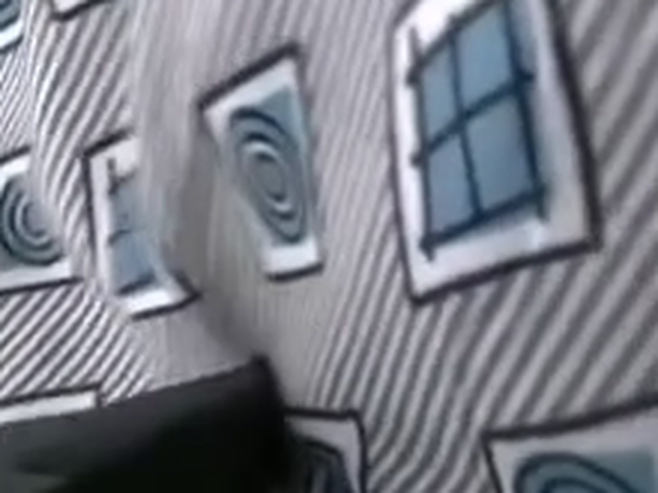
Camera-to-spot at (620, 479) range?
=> Roughly 0.065 metres.
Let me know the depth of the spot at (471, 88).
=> Roughly 0.063 metres.
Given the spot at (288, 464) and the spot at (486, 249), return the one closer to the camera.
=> The spot at (486, 249).
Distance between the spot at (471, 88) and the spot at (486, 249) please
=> Roughly 0.011 metres.
